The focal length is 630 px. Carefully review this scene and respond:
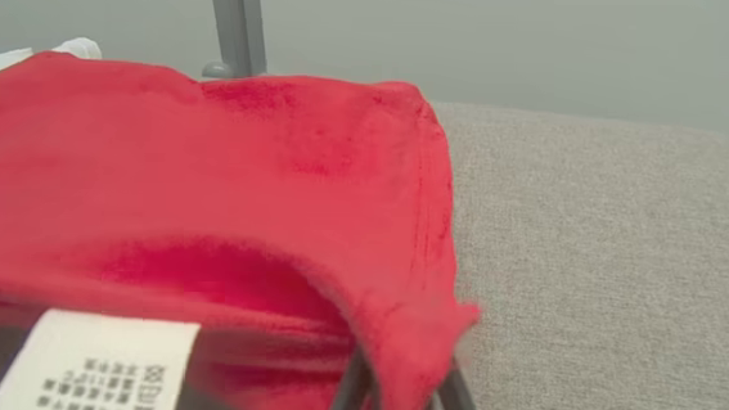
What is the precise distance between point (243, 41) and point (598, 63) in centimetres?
38.3

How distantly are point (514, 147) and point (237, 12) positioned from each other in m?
0.46

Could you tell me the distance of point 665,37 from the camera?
0.63 m

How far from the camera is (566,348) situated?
0.22 metres

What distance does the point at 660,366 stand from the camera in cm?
21.9

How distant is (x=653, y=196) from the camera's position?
319 millimetres

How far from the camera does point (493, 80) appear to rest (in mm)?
689

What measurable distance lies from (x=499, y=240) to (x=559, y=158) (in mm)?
97

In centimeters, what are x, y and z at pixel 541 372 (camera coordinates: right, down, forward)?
(6.2, 5.8, 21.3)

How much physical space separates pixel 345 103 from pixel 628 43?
43.6 cm

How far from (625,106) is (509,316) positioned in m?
0.51

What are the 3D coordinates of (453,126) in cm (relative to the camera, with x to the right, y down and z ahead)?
(5.2, -4.6, 38.1)

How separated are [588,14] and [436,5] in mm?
148

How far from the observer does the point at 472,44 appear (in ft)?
2.21

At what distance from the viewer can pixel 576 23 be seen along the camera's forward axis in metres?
0.64

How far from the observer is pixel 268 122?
1.021 ft

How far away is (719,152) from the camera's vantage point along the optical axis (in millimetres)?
375

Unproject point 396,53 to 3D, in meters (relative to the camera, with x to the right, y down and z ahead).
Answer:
(0.034, -0.158, 0.697)
